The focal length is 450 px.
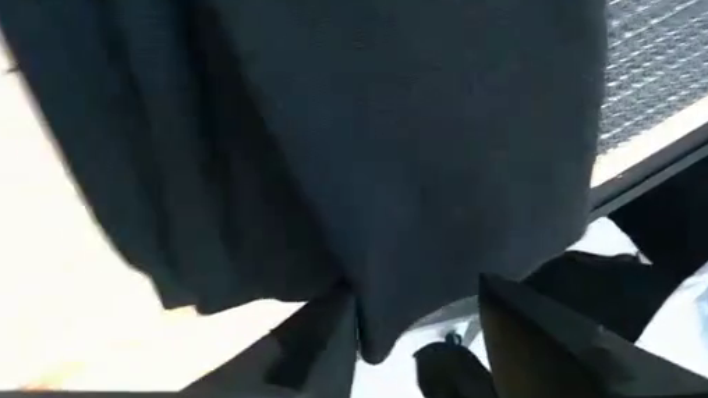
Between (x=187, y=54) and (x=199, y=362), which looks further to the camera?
(x=199, y=362)

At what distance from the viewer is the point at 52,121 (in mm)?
107

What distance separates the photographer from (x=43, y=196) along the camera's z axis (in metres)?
0.116

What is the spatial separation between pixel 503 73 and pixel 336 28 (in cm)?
4.9

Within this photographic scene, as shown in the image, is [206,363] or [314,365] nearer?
[314,365]

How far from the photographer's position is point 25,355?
136mm

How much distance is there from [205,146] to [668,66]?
0.168m

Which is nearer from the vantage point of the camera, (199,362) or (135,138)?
(135,138)

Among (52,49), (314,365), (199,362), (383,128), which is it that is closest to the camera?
(314,365)

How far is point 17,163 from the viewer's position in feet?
0.360

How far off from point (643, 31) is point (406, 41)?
0.099m

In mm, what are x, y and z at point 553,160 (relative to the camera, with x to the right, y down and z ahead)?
(64, -12, 142)

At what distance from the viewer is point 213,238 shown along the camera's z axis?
0.128m

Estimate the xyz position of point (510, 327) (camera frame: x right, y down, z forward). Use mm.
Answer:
(29, 24, 81)

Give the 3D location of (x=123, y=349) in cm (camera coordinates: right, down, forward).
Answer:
(-7.5, 4.9, 14.8)

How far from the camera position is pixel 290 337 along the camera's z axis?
2.72 inches

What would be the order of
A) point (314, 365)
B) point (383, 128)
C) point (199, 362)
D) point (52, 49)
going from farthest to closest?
point (199, 362) > point (383, 128) > point (52, 49) > point (314, 365)

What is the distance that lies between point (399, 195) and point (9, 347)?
121 millimetres

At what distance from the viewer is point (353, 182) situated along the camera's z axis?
0.123 meters

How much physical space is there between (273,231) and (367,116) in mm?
41

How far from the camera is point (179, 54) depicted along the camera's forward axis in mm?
104

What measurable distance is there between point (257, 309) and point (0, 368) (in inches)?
2.94

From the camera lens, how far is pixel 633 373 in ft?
0.186
